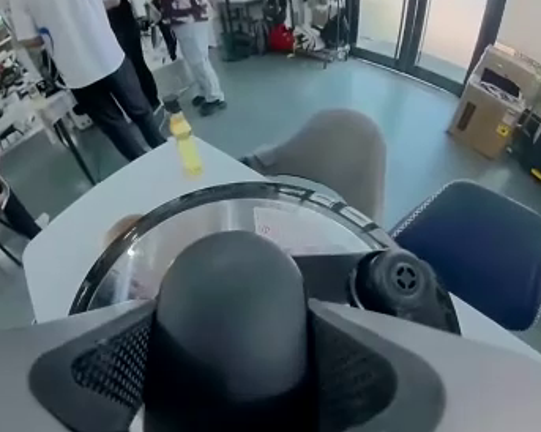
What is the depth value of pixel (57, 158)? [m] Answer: 2.1
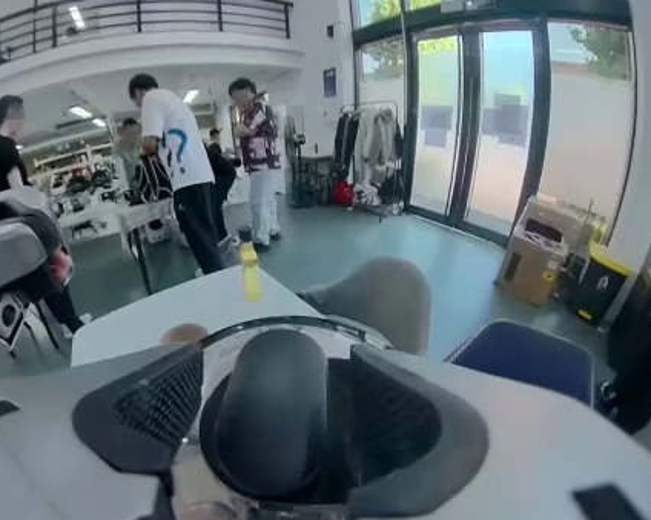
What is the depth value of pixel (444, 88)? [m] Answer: 2.6
